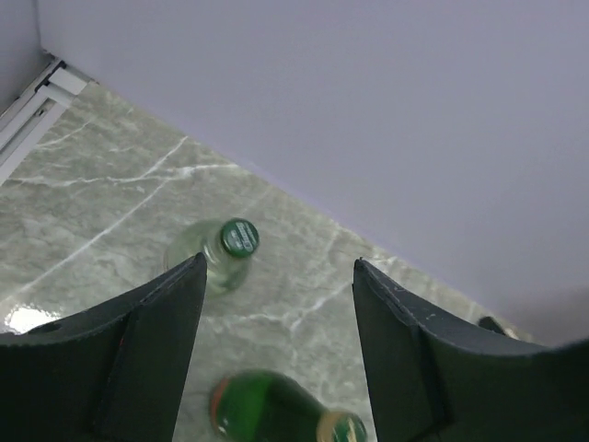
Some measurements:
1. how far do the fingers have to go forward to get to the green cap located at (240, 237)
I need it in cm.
Close to 6.0 centimeters.
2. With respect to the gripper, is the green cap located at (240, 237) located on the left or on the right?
Confirmed: left.
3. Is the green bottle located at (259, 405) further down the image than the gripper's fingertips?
Yes.
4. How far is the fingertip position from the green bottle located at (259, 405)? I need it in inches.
The fingertips are 6.7 inches from the green bottle located at (259, 405).
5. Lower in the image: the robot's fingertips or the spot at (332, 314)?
In the image, the spot at (332, 314) appears lower than the robot's fingertips.
